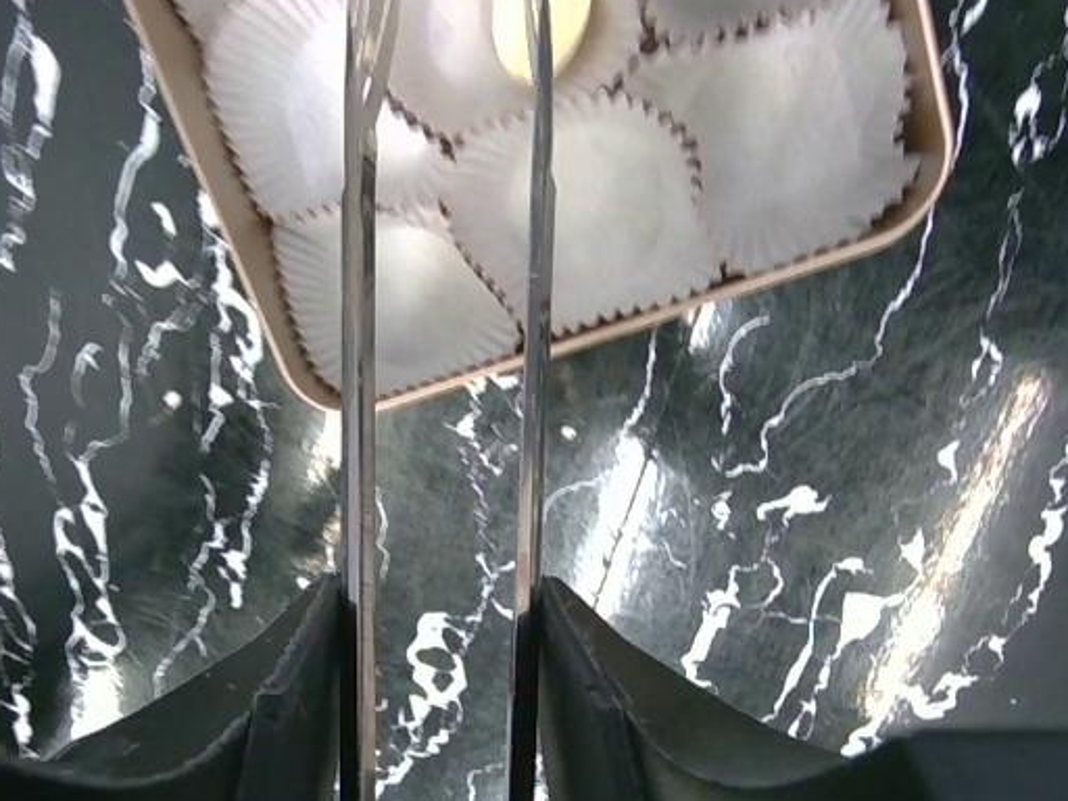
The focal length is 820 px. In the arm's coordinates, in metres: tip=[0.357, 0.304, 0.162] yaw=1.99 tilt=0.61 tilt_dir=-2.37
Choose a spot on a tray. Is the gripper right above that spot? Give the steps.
Tray: at (178, 59)
Where the gripper would land: (544, 418)
Error right in the picture: about -0.102 m
Error up in the picture: about 0.112 m
Picture right, in the arm's axes = (cos(yaw), sin(yaw)) = (cos(1.99), sin(1.99)) = (-0.407, 0.913)
Picture up, in the arm's axes = (-sin(yaw), cos(yaw)) = (-0.913, -0.407)
Move = error right * picture right + error up * picture up = -0.102 * (-0.407, 0.913) + 0.112 * (-0.913, -0.407) = (-0.061, -0.139) m
New position = tip + move = (0.357, 0.304) + (-0.061, -0.139) = (0.296, 0.165) m
Distance to move = sqrt((-0.061)^2 + (-0.139)^2) = 0.152 m
Lined up (within 0.02 m)? 0.152 >= 0.02, so no
